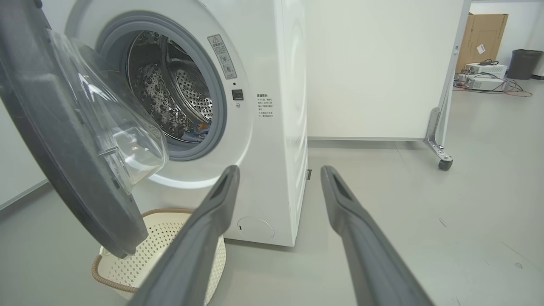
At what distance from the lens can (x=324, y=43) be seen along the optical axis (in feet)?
2.810

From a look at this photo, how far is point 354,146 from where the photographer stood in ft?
3.652

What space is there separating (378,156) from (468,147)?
1.491 feet

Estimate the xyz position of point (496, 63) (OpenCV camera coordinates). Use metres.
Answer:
(2.269, -0.882, 1.995)

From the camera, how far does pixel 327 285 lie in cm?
50.8

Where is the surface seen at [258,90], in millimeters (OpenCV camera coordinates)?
(-22, -108, 374)

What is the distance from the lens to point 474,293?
1.495ft

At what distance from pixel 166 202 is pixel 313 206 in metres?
0.478

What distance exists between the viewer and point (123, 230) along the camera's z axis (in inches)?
9.51

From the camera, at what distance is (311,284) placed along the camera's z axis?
51.4 cm

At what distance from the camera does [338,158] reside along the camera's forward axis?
102.5cm

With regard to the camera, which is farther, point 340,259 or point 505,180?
point 505,180

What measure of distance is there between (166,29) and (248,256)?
576 mm

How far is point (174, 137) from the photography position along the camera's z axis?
60.1 cm

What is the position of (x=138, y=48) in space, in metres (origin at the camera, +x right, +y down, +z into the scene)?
(-0.345, -0.270, 0.541)

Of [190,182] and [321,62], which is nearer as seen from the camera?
[190,182]

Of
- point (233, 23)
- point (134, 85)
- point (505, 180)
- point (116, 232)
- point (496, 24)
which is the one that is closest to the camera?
point (116, 232)

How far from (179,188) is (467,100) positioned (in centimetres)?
215.4

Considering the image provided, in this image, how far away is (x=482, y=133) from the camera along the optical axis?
3.679ft

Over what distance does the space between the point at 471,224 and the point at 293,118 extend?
655mm

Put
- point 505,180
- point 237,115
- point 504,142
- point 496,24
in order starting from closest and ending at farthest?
point 237,115, point 505,180, point 504,142, point 496,24

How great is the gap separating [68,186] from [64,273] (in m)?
0.677

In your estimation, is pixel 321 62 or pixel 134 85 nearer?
pixel 134 85
